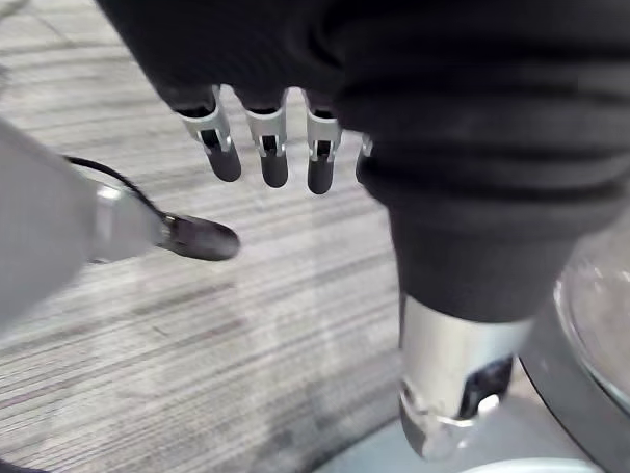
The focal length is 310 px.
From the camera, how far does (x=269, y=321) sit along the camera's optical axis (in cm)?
54.5

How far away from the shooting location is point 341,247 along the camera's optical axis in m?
0.603

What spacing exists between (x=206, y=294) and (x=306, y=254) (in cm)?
18.6

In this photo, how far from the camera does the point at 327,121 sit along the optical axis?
14.8 cm

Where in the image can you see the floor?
(239, 324)

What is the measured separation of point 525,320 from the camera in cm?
6.2

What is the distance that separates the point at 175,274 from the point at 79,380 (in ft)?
0.639

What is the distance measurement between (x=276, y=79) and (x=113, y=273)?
0.525 m

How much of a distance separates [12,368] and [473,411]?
59.7 centimetres

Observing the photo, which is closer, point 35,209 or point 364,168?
point 364,168

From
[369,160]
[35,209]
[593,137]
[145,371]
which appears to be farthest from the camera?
[145,371]

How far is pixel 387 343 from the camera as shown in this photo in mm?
603

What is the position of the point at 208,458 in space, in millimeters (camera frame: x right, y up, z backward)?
(-169, -351, -489)

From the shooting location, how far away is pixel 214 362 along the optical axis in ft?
1.677

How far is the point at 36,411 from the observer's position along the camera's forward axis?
0.435m

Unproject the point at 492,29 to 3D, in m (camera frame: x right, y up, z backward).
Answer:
(0.022, 0.026, -0.039)

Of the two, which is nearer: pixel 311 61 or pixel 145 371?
pixel 311 61

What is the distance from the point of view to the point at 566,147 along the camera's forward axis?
0.136 feet
